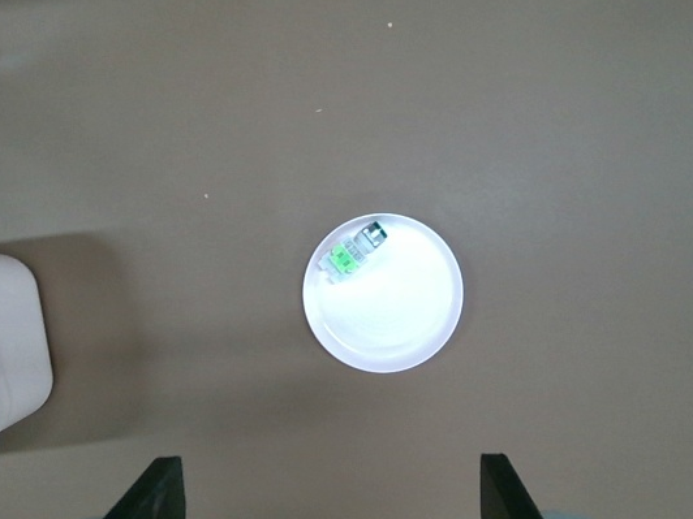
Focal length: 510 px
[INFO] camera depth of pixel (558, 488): 59 centimeters.
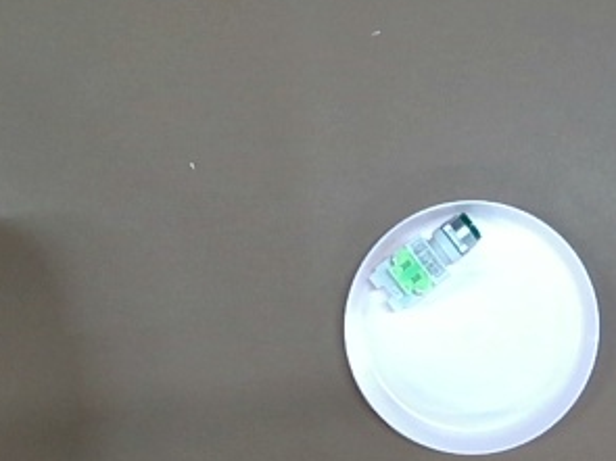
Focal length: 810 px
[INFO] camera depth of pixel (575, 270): 57 centimeters.
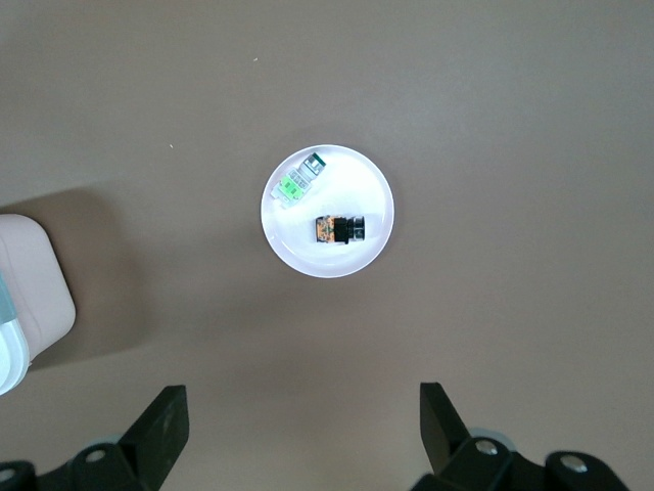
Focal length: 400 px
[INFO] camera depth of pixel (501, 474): 9 centimeters.
